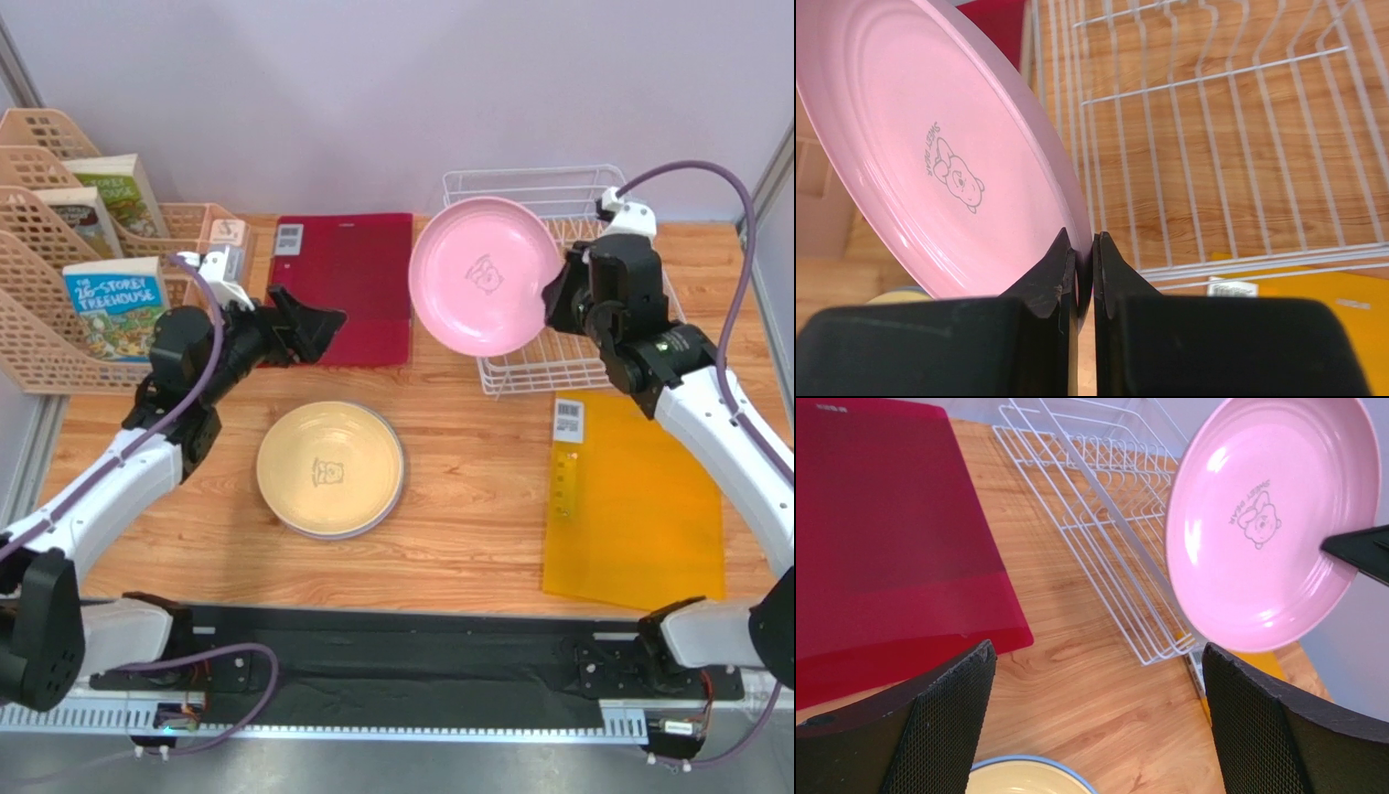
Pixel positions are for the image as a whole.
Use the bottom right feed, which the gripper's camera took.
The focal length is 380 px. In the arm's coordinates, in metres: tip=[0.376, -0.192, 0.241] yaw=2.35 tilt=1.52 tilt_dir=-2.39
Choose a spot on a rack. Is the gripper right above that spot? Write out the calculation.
Rack: pixel (1096, 522)
Going straight down, the gripper lands at: (952, 767)
Error right in the picture: about 0.120 m
Error up in the picture: about 0.348 m
Picture right, in the arm's axes = (cos(yaw), sin(yaw)) = (cos(2.35), sin(2.35)) = (-0.703, 0.711)
Picture up, in the arm's axes = (-sin(yaw), cos(yaw)) = (-0.711, -0.703)
Move = error right * picture right + error up * picture up = 0.120 * (-0.703, 0.711) + 0.348 * (-0.711, -0.703) = (-0.332, -0.159) m
New position = tip + move = (0.376, -0.192) + (-0.332, -0.159) = (0.044, -0.351) m
Distance to move = sqrt((-0.332)^2 + (-0.159)^2) = 0.368 m
Lined up (within 0.02 m)? 0.368 >= 0.02, so no
